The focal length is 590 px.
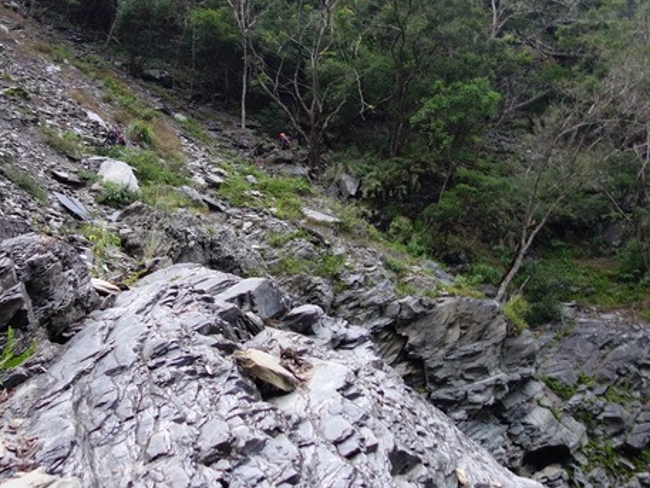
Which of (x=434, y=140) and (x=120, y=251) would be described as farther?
(x=434, y=140)

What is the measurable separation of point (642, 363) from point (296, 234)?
8042mm

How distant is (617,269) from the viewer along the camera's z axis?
16776 mm

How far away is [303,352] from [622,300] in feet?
41.8

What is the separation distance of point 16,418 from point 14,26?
16369mm

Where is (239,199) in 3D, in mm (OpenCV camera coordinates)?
(-1869, -963, 12632)

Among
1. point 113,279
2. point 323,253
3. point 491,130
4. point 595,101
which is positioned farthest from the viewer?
point 491,130

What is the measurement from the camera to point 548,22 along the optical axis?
22621mm

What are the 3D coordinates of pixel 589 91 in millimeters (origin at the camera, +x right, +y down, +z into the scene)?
(7072, -4184, 16991)

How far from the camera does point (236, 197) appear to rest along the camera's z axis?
500 inches

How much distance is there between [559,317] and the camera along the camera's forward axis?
585 inches

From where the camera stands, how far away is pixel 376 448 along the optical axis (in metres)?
4.13

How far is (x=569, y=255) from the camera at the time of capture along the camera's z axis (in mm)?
17616

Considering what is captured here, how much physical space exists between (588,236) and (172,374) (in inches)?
662

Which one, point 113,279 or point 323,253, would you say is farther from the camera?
point 323,253

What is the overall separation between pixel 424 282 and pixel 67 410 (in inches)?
349

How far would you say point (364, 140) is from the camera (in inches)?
730

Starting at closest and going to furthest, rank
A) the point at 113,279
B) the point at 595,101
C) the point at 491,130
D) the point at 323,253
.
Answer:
the point at 113,279 → the point at 323,253 → the point at 595,101 → the point at 491,130

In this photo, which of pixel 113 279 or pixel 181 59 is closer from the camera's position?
pixel 113 279

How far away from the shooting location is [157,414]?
358 cm

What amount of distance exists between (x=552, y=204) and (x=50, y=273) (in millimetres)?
12817

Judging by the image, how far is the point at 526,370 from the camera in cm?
1202

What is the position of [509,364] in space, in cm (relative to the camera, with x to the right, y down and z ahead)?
(338, 222, 1187)
